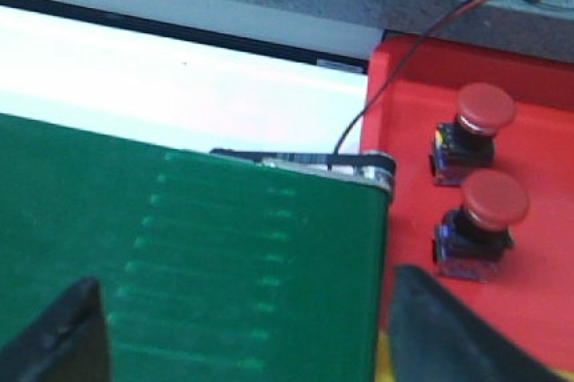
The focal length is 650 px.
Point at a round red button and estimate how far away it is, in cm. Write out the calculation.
Position in the image: (494, 197)
Edges: (475, 170), (510, 223)
Size in the image = √((510 − 475)² + (223 − 170)²) = 64 px
Actual size ≈ 3.7 cm
Depth = focal length × actual size ÷ size in the image = 650 × 3.7 ÷ 64 = 37.6 cm
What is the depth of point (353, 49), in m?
0.537
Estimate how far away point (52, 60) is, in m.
0.537
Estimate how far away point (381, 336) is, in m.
0.369
